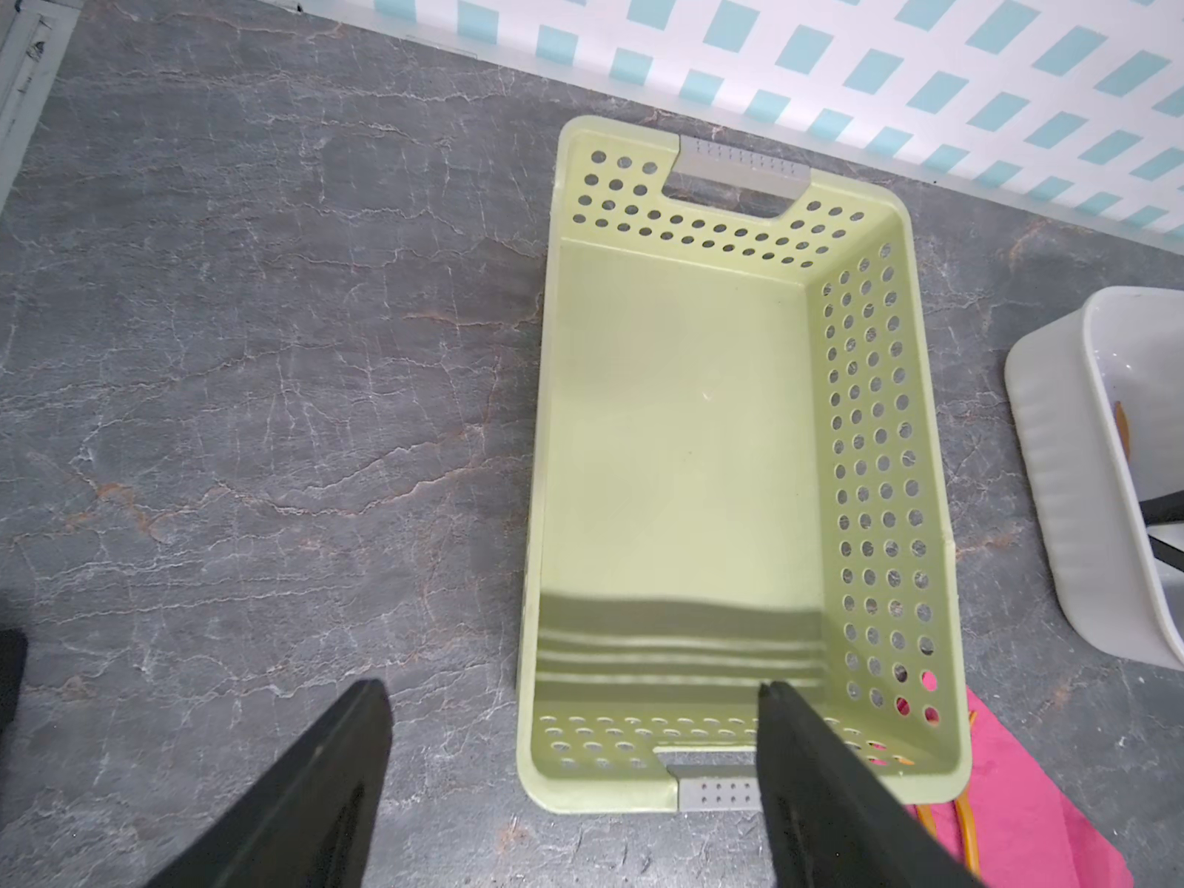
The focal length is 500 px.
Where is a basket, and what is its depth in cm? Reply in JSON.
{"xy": [740, 553], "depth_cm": 30.9}
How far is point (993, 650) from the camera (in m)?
0.337
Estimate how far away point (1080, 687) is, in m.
0.347
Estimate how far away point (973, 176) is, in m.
0.472
